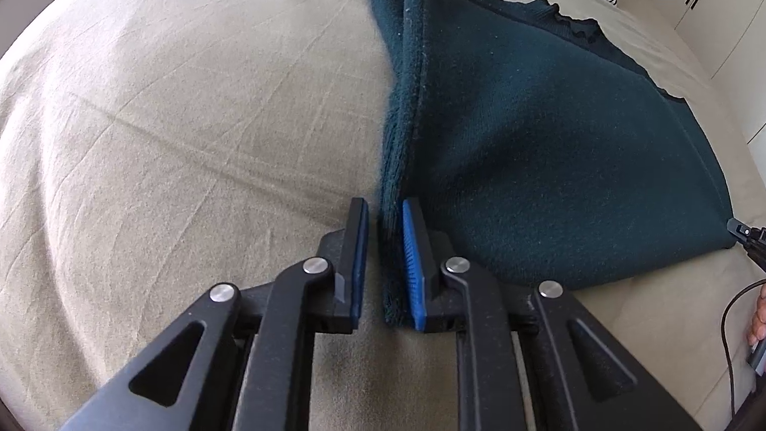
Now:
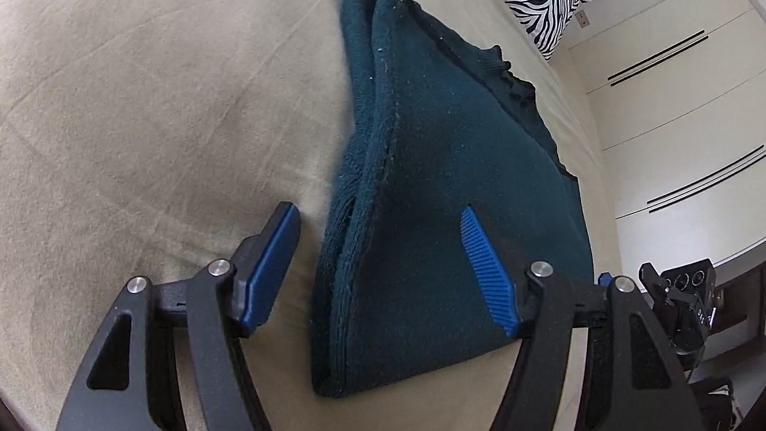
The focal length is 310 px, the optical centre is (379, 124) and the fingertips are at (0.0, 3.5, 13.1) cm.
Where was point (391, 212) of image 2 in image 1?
[436, 133]
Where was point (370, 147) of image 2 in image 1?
[402, 81]
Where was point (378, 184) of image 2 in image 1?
[414, 108]
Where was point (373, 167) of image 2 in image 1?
[406, 95]
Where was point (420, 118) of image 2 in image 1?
[455, 58]
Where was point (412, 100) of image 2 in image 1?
[445, 45]
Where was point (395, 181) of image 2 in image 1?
[436, 107]
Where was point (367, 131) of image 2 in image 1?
[399, 72]
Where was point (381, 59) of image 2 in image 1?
[407, 18]
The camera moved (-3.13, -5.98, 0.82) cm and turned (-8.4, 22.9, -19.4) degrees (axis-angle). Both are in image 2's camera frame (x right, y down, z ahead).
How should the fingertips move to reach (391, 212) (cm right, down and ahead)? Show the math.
In image 1: (436, 133)
Lens distortion: small
Corrected for the turn = (436, 133) rotated by (8.4, -22.9, 19.4) degrees = (314, 85)
Parallax in y = 85 - 212 = -127 px
Pixels from centre = 85 - 124 = -39 px
Depth = (focal length * move down - pixels from centre * move ahead) / parallax = (310 * (-5.98) - (-39) * 0.82) / (-127) = (-1853.8 - (-31.98)) / (-127) = -1821.82 / (-127) = 14.3 cm
Right of the camera = (x - centre x) * depth / focal length = (391 - 379) * 14.3 / 310 = 0.6 cm
Down from the camera = (y - centre y) * depth / focal length = (212 - 124) * 14.3 / 310 = 4.1 cm
From the fingertips = (right, down, depth) - fingertips = (0.6, 4.1, 14.3) - (0.0, 3.5, 13.1) = (0.6, 0.6, 1.2) cm
Between the fingers? maybe
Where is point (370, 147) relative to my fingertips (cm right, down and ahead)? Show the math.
In image 1: (402, 81)
Lens distortion: small
Corrected for the turn = (402, 81) rotated by (8.4, -22.9, 19.4) degrees = (298, 20)
Parallax in y = 20 - 147 = -127 px
Pixels from centre = 20 - 124 = -104 px
Depth = (focal length * move down - pixels from centre * move ahead) / parallax = (310 * (-5.98) - (-104) * 0.82) / (-127) = (-1853.8 - (-85.28)) / (-127) = -1768.52 / (-127) = 13.9 cm
Right of the camera = (x - centre x) * depth / focal length = (370 - 379) * 13.9 / 310 = -0.4 cm
Down from the camera = (y - centre y) * depth / focal length = (147 - 124) * 13.9 / 310 = 1.0 cm
From the fingertips = (right, down, depth) - fingertips = (-0.4, 1.0, 13.9) - (0.0, 3.5, 13.1) = (-0.4, -2.5, 0.8) cm
Between the fingers? no
